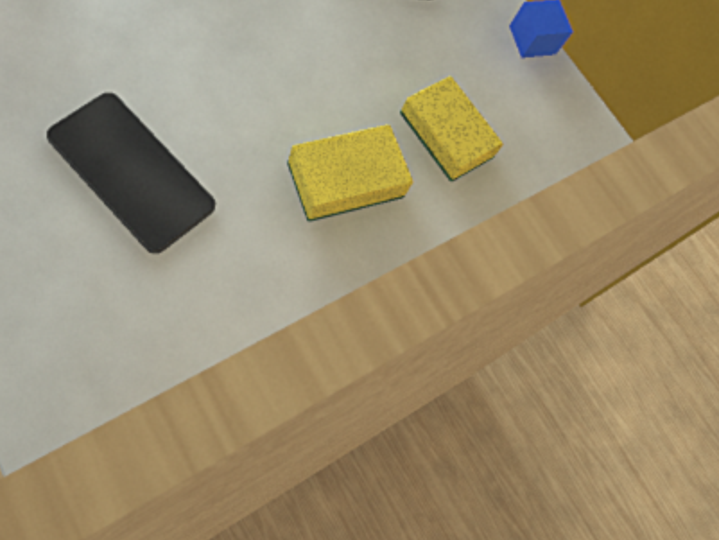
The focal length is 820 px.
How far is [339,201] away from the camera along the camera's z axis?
721mm

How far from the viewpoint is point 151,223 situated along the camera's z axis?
70.3 centimetres

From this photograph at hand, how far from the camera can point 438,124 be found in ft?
2.532

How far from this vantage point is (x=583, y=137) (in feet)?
2.754

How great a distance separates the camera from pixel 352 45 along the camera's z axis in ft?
2.682

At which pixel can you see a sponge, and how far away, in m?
[450,128], 0.773 m

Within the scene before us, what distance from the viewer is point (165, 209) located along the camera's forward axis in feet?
2.330

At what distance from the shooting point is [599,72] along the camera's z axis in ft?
4.082
